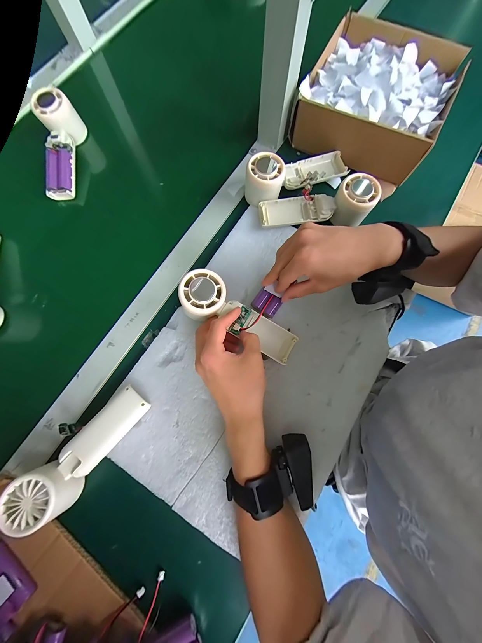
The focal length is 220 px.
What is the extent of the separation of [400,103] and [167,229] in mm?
699

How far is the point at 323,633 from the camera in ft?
0.63

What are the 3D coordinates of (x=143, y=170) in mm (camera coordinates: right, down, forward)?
(-294, -455, 673)

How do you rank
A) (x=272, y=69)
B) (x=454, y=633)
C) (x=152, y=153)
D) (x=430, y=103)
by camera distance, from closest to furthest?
(x=454, y=633) < (x=272, y=69) < (x=430, y=103) < (x=152, y=153)

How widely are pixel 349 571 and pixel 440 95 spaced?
1.38m

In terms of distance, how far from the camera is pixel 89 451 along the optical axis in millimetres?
259

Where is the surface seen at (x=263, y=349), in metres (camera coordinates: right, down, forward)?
(0.031, 0.038, 0.307)

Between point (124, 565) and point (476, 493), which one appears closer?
point (476, 493)

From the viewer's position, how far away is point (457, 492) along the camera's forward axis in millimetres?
169

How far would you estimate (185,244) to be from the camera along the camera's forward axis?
0.35 meters

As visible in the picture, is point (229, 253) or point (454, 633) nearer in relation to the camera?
point (454, 633)

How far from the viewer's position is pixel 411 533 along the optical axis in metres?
0.20

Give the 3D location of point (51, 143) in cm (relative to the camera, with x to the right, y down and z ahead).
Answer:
(-30.6, -28.7, 36.1)

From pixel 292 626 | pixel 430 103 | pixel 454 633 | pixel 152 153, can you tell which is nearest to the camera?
pixel 454 633

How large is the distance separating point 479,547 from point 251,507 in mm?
164

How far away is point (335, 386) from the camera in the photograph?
29.6 centimetres

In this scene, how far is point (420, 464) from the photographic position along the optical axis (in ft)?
0.67

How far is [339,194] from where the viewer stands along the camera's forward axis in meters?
0.32

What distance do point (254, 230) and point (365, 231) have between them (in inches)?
6.35

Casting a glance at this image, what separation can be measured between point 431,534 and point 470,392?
4.86 inches

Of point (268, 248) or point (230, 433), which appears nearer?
point (230, 433)

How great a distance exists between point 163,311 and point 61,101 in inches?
14.75

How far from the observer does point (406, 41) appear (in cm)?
36.0
